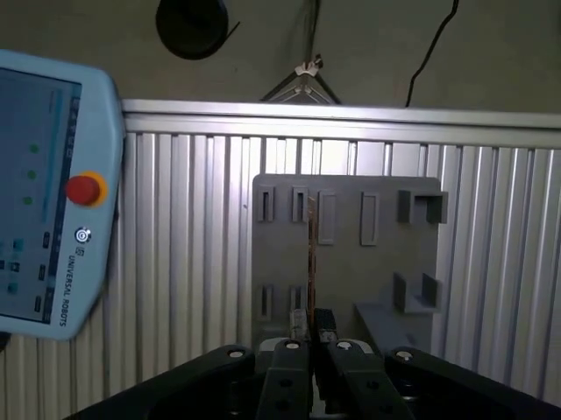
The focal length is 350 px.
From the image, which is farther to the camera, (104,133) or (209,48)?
(209,48)

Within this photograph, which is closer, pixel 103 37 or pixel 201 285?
pixel 201 285

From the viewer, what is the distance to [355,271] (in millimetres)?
388

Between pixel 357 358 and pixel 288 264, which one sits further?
pixel 288 264

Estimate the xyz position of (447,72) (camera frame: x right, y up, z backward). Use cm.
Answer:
(56.0, 47.7, -115.6)

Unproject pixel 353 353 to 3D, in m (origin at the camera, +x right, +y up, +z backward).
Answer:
(0.024, -0.045, -0.112)

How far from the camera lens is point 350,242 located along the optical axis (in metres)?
0.384

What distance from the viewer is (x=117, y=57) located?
46.41 inches

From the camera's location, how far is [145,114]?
385mm

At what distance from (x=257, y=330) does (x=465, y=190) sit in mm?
283

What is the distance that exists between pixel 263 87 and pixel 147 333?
95.7 cm

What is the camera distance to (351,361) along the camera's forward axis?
10.5 centimetres

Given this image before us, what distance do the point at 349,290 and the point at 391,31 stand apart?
106.2 centimetres

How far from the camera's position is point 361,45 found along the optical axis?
45.20 inches

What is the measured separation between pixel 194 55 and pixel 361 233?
3.333ft

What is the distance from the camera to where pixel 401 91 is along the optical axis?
3.805 ft

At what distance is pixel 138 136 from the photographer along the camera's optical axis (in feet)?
1.270
